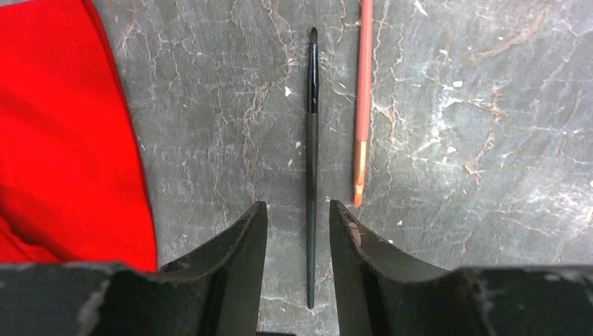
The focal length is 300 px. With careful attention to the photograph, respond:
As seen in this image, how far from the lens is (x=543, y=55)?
0.128 meters

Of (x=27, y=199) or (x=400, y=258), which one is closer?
(x=400, y=258)

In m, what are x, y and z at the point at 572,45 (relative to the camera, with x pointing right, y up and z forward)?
(0.113, 0.052, 0.126)

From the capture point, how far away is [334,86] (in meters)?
0.139

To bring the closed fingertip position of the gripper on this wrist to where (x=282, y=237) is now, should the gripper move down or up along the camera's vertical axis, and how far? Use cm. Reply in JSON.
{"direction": "down", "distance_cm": 2.1}

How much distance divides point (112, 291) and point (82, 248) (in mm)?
189

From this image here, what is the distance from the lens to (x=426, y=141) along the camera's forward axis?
146mm

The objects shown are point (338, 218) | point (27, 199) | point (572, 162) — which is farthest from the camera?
point (27, 199)

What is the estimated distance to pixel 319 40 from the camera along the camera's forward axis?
0.432ft

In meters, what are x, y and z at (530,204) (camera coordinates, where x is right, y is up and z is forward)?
(0.119, -0.018, 0.156)

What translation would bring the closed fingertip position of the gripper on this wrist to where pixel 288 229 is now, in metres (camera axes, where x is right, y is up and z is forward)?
(-0.005, -0.016, 0.024)

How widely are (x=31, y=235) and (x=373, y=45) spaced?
0.715ft

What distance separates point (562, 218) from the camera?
0.158 meters

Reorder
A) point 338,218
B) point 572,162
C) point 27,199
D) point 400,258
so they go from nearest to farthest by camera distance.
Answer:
point 400,258
point 338,218
point 572,162
point 27,199

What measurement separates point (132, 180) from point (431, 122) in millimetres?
156

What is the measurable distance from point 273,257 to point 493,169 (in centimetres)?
12.9

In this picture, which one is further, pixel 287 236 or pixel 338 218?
pixel 287 236

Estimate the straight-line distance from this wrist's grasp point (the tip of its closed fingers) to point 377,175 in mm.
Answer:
44

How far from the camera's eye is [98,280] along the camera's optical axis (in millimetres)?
33

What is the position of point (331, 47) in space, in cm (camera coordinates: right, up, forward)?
(1.3, 5.3, 13.2)

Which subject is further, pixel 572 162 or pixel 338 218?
pixel 572 162

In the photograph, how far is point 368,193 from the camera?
0.160 meters

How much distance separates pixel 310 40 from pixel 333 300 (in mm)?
154

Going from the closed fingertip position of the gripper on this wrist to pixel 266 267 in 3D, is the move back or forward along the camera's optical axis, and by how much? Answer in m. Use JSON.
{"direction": "forward", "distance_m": 0.036}

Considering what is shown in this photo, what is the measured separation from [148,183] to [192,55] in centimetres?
7.5

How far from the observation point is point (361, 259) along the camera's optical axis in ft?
0.252

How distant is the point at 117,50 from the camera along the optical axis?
0.139 m
